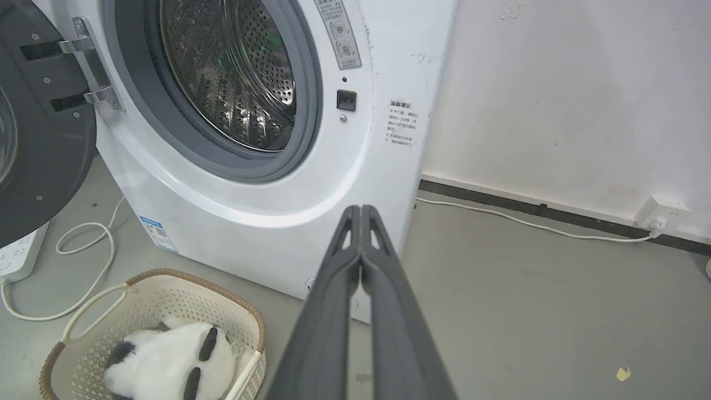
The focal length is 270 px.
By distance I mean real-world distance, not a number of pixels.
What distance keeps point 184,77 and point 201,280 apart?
37.2 centimetres

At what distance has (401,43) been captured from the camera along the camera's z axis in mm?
239

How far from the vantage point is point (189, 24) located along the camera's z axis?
0.428 meters

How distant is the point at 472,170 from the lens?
0.852 meters

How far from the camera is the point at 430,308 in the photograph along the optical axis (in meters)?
0.629

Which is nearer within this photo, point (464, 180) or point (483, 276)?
point (483, 276)

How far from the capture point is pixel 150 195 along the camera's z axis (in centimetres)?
55.0

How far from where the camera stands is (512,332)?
0.587 metres

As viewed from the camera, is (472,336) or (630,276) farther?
(630,276)

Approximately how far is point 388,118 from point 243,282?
555mm

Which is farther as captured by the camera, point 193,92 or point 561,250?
point 561,250

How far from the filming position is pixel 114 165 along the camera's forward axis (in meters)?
0.528

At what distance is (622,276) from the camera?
0.688 m

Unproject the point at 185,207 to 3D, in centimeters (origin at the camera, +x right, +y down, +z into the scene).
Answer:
(-32.7, 2.0, 52.8)

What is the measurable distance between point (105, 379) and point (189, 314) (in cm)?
16.5

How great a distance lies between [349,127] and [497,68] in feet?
1.839

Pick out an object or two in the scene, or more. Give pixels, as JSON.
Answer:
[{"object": "looped white cable", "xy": [83, 244]}]

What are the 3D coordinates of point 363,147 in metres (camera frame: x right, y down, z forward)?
(0.012, -0.060, 0.329)
